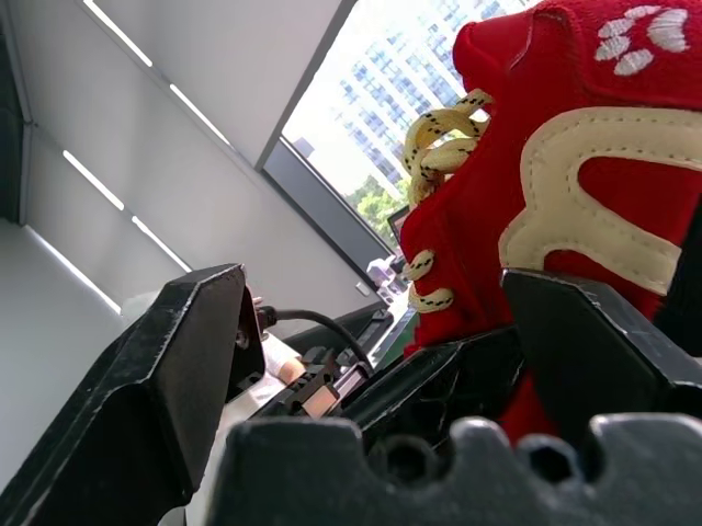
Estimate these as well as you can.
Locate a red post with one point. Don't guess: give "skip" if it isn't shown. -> skip
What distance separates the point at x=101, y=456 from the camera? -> approximately 5.5 centimeters
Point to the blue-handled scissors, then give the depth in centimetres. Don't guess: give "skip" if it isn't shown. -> skip
